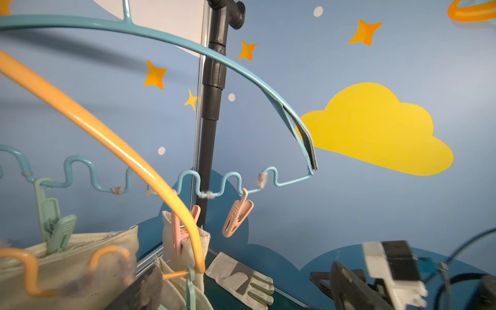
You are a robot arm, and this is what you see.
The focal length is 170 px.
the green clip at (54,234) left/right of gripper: left
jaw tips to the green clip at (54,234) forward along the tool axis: 5.1 cm
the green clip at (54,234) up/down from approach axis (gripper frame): 3.1 cm down
